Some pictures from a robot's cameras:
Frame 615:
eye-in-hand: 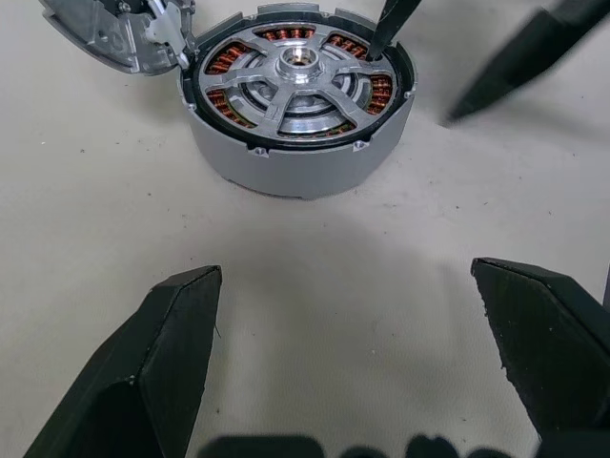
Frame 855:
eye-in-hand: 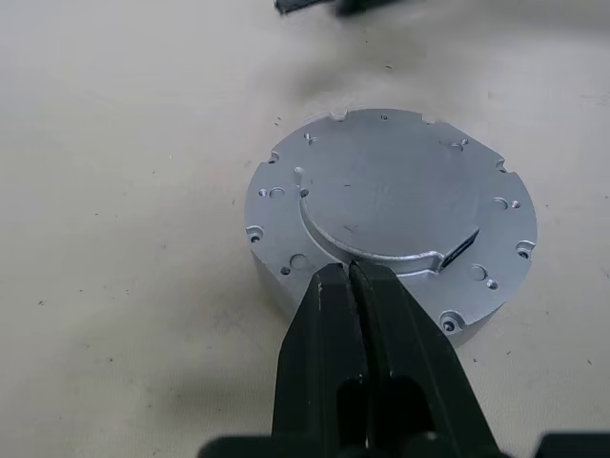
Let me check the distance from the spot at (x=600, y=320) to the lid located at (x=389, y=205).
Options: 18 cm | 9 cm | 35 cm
9 cm

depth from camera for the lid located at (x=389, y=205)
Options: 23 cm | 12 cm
12 cm

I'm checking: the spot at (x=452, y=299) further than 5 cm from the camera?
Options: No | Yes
Yes

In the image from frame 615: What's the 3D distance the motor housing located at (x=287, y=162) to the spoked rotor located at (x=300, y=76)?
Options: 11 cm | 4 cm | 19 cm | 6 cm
4 cm

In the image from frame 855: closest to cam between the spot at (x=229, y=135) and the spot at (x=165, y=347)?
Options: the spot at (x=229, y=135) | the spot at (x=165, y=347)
the spot at (x=165, y=347)

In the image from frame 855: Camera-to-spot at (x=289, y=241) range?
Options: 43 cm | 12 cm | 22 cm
12 cm

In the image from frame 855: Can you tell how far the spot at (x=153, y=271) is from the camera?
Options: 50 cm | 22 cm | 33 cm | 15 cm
15 cm

